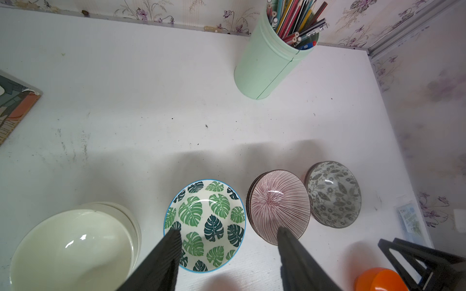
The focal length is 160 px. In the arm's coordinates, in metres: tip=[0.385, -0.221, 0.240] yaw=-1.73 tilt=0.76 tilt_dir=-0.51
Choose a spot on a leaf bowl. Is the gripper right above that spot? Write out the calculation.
Leaf bowl: at (199, 209)
Going straight down, the gripper lands at: (193, 203)
Gap right in the picture ≈ 0.011 m
Gap up in the picture ≈ -0.009 m
Picture right, in the arm's axes = (cos(yaw), sin(yaw)) = (cos(-1.73), sin(-1.73)) = (-0.159, -0.987)
Picture up, in the arm's axes = (-sin(yaw), cos(yaw)) = (0.987, -0.159)
Move = gap right · picture right + gap up · picture up = 0.011 · (-0.159, -0.987) + (-0.009) · (0.987, -0.159) = (-0.011, -0.009) m
Goal = tip + move = (0.385, -0.221) + (-0.011, -0.009) = (0.374, -0.230) m
Length of the move = √((-0.011)² + (-0.009)²) = 0.014 m
Lined up (within 0.02 m)? 0.014 < 0.02, so yes
